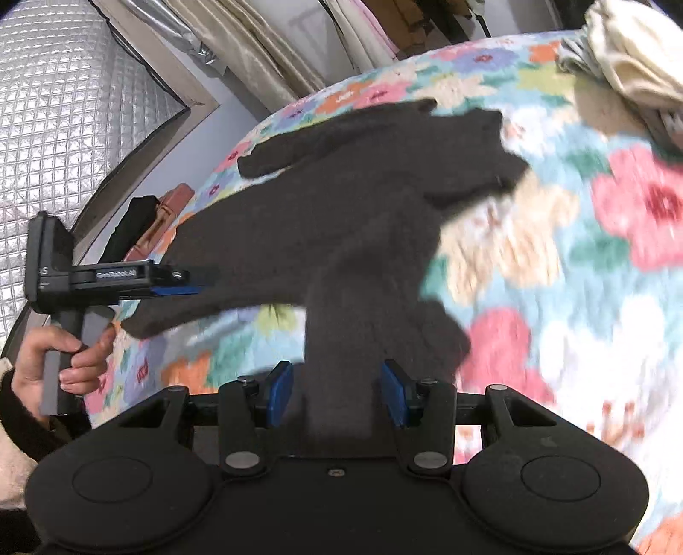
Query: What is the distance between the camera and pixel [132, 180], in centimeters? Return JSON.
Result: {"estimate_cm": 106}
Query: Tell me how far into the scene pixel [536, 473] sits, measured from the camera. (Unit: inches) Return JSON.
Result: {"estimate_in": 2}
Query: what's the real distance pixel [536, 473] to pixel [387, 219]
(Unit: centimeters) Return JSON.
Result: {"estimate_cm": 29}
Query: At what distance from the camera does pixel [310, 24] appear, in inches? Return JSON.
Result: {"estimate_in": 45}
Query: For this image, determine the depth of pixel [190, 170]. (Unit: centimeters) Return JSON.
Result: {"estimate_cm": 126}
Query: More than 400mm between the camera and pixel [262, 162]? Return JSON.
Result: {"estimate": true}
